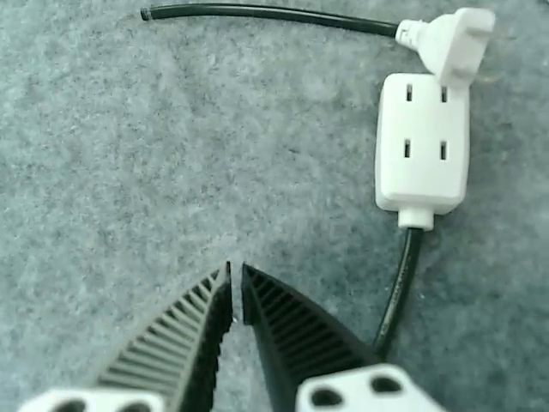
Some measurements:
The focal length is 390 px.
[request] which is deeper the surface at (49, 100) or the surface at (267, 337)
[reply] the surface at (49, 100)
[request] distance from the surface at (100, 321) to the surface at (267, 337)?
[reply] 3.8 in
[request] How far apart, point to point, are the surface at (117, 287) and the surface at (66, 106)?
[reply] 3.7 in
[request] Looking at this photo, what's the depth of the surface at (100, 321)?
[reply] 6.3 in
